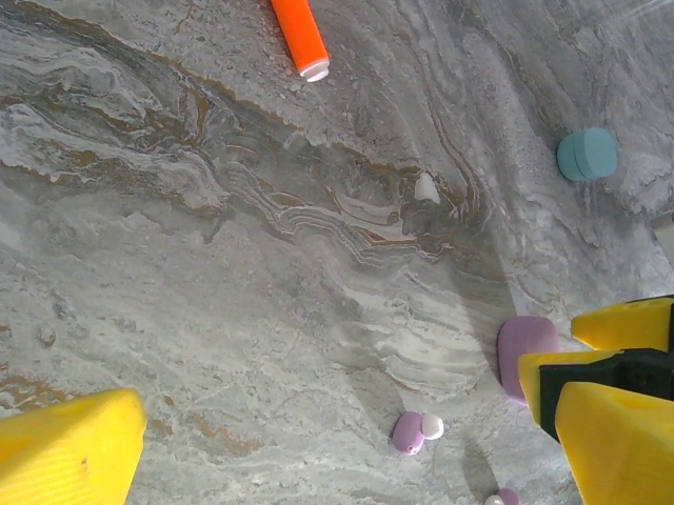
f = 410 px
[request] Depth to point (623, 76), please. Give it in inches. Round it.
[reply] around 17 inches
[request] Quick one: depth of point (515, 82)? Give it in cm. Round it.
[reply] around 31 centimetres
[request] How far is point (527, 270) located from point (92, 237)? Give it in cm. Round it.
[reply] around 28 centimetres
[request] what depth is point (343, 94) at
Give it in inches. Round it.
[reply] around 8 inches
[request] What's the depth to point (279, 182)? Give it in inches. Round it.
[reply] around 7 inches
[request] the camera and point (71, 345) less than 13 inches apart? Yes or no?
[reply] yes
